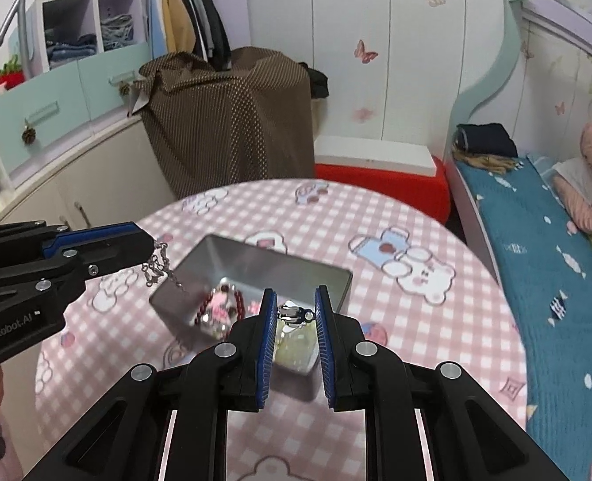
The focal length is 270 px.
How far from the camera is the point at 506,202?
0.862 m

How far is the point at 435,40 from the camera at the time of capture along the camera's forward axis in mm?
971

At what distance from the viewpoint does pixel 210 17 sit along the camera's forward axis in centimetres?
98.3

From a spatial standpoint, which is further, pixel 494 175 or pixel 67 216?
pixel 494 175

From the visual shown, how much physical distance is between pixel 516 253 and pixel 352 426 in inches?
32.35

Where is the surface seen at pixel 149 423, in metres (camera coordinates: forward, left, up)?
(0.052, 0.038, -0.048)

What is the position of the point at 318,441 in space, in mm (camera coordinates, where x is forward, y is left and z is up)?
(168, -18, -155)

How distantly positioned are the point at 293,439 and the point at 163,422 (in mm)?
155

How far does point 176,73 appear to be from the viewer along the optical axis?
828 mm

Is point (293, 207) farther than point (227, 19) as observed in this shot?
No

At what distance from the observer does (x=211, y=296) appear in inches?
10.83

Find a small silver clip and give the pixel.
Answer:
(293, 313)

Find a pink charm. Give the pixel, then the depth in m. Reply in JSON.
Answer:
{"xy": [219, 311], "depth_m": 0.260}

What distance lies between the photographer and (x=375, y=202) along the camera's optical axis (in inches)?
15.71

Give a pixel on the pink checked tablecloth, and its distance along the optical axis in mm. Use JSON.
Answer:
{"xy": [431, 336], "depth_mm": 229}

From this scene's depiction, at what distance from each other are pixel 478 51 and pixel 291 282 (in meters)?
1.530

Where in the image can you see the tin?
(345,288)

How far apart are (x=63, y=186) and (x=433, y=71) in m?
1.658

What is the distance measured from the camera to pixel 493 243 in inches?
28.75

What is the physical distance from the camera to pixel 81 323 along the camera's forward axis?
24.9cm

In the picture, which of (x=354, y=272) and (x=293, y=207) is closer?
(x=354, y=272)
